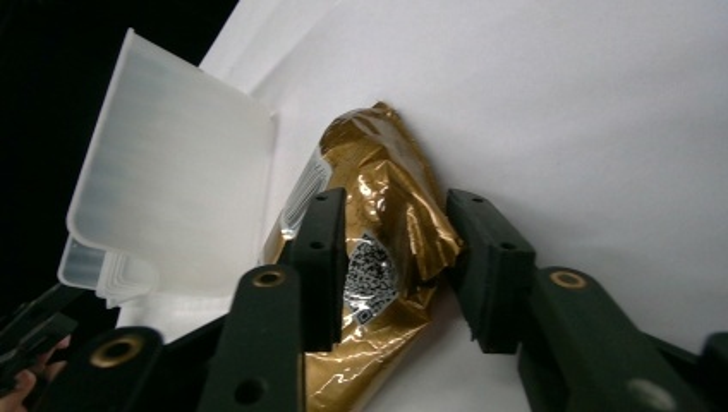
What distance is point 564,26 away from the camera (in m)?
0.101

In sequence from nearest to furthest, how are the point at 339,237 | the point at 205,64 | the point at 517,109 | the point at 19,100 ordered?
1. the point at 339,237
2. the point at 517,109
3. the point at 205,64
4. the point at 19,100

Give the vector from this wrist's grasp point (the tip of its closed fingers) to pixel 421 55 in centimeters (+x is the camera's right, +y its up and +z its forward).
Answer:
(1.4, 6.6, 3.4)

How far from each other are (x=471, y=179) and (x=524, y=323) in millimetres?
52

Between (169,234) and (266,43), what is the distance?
0.196 m

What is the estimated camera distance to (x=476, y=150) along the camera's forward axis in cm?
11.5

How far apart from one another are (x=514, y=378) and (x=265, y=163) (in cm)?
19.3

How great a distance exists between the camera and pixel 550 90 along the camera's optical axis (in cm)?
10.0

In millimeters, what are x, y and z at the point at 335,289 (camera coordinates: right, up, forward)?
(-6, -17, 77)

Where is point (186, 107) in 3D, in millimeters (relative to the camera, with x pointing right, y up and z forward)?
(-97, 54, 204)

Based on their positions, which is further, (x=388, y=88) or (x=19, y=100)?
(x=19, y=100)

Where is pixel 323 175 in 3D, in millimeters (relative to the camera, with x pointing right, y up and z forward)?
(-14, 11, 132)

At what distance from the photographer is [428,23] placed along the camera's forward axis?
0.147 meters

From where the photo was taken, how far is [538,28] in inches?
4.23

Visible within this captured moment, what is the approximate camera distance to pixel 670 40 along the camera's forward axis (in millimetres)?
80

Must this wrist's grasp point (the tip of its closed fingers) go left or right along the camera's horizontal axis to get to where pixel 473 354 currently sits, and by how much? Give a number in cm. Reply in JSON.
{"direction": "right", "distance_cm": 2.0}

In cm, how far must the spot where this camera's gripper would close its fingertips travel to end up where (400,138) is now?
3.4

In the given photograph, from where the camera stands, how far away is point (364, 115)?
0.131m

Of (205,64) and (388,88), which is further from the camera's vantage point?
(205,64)

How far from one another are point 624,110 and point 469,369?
0.074 meters

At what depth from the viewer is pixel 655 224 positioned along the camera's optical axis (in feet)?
0.246

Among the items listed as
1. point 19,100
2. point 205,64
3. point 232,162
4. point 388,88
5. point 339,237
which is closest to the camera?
point 339,237

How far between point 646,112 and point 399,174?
5.6 cm

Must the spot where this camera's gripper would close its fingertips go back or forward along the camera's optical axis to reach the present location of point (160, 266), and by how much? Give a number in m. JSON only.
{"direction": "forward", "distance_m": 0.067}

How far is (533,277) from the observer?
7.0cm

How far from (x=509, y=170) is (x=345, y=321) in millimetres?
61

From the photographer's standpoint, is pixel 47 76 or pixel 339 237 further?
pixel 47 76
